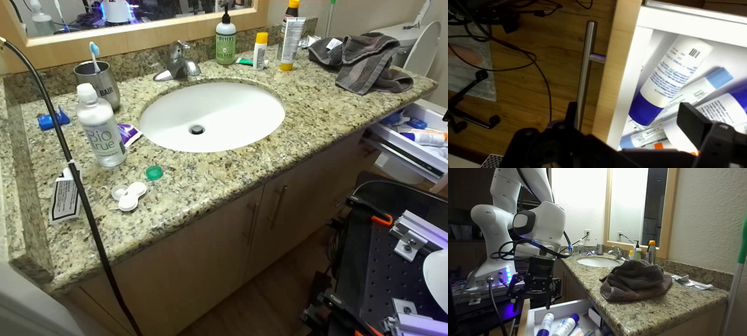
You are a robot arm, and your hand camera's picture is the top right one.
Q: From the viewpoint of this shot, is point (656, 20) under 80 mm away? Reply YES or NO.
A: NO
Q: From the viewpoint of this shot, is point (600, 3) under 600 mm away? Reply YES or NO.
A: NO
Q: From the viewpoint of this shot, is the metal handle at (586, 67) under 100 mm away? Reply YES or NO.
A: NO
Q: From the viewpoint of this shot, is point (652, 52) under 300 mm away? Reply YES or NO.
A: YES
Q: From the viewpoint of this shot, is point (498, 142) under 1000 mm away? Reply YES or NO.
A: NO
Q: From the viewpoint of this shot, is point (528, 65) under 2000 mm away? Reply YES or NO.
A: YES
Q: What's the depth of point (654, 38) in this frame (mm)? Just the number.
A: 219
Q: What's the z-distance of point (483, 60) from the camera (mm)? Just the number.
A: 1150
